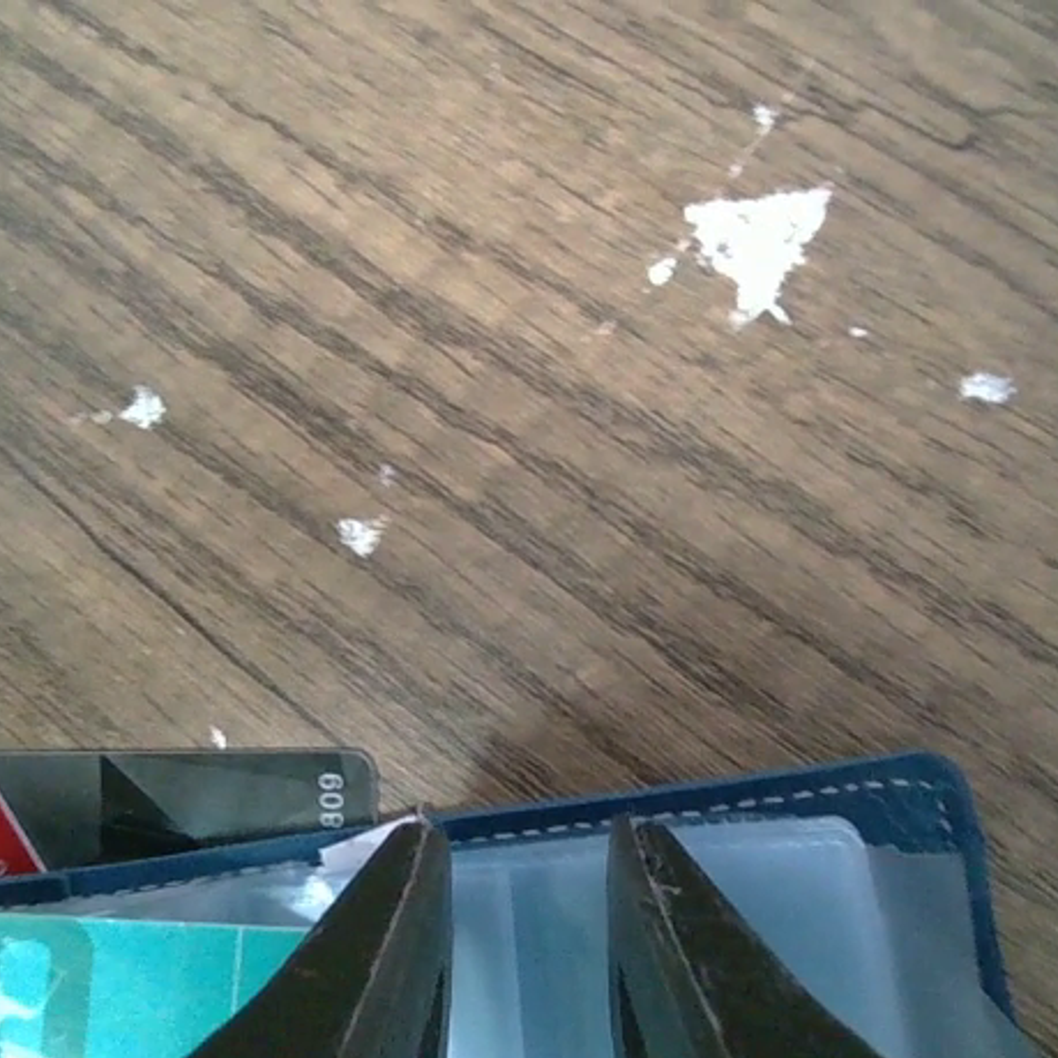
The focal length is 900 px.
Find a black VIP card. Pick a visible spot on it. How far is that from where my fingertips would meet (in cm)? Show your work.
Where the fingertips would meet: at (526, 877), depth ≈ 9.5 cm
Black VIP card: at (88, 807), depth ≈ 11.0 cm
Forward = object depth - fingertip depth = 11.0 - 9.5 = 1.5 cm
Right of the fingertips ≈ -5.4 cm
Down from the fingertips ≈ -0.3 cm
Distance = sqrt(forward^2 + right^2 + down^2) = sqrt(1.5^2 + (-5.4)^2 + (-0.3)^2) = 5.6 cm
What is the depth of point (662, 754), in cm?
10.3
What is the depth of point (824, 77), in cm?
10.6
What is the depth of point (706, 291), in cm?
10.6
